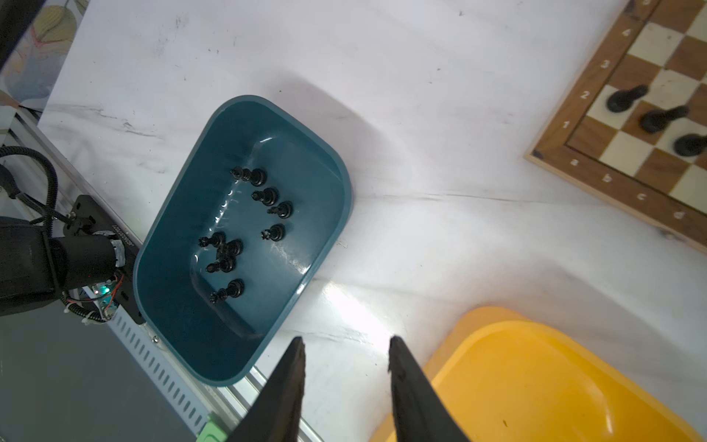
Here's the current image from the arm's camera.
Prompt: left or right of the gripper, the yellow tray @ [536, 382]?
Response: right

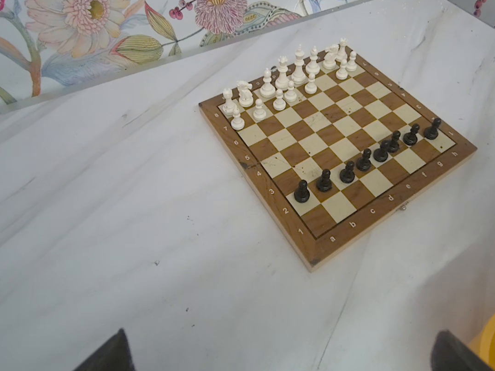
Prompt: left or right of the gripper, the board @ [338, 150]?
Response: right

